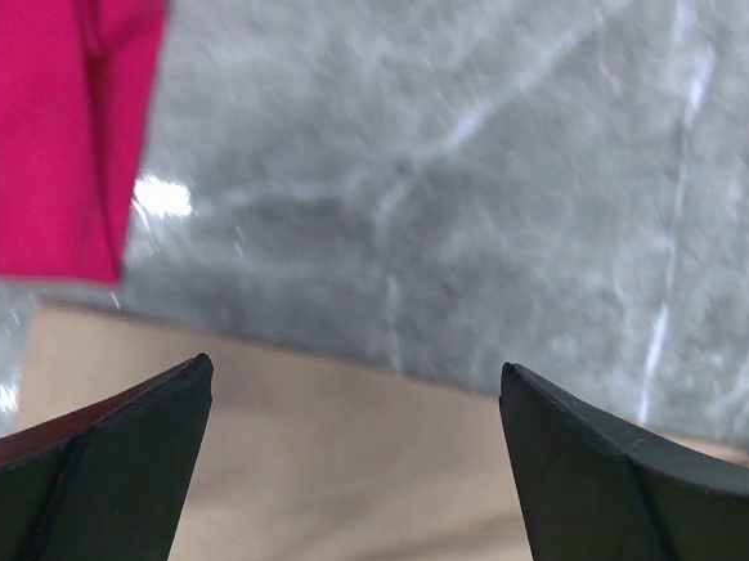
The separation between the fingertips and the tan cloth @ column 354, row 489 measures 7.9 centimeters.
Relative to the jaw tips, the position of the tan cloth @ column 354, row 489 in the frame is lower.
